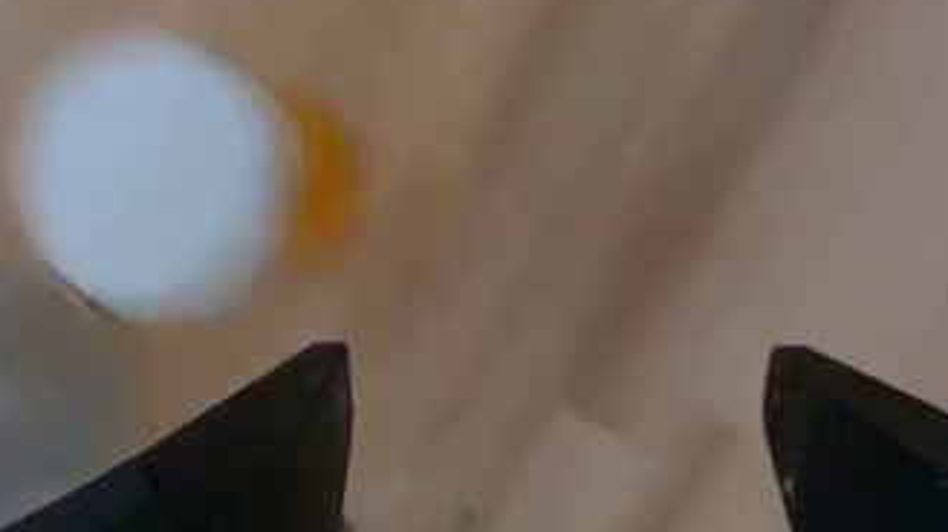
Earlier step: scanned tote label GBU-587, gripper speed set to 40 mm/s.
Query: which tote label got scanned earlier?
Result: GBU-587
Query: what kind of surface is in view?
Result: Light brown wood-look surface
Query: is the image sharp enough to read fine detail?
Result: No, the whole frame is blurry and fine detail is lost.
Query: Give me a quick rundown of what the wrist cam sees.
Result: Two dark gripper fingers come in from the bottom of the frame, with a wood-look surface behind them. At the upper left is a round white top with an orange part showing beside it, and a greyish, unclear object sits at the left edge below it. Nothing is visible held between the fingers.
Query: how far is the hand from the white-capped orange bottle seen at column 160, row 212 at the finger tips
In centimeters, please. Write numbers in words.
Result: eight centimetres
